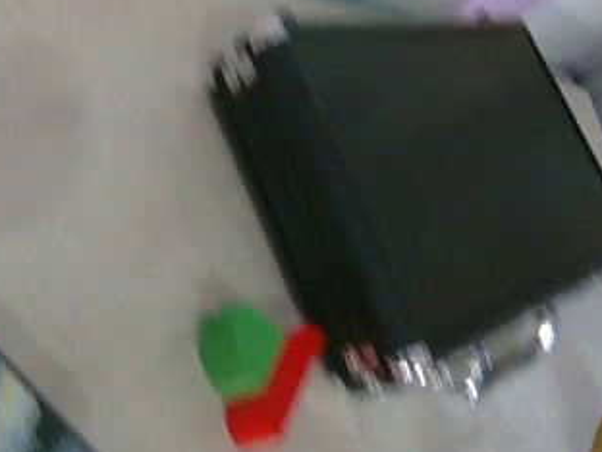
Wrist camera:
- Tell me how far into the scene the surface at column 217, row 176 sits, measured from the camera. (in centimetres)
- Roughly 43 centimetres.
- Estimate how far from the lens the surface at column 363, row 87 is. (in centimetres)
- Roughly 44 centimetres.
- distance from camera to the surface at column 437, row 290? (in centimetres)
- Roughly 41 centimetres.
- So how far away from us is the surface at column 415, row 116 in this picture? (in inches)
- Roughly 18 inches.
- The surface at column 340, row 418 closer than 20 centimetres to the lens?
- No.
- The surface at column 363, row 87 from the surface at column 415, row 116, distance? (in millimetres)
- Roughly 42 millimetres.
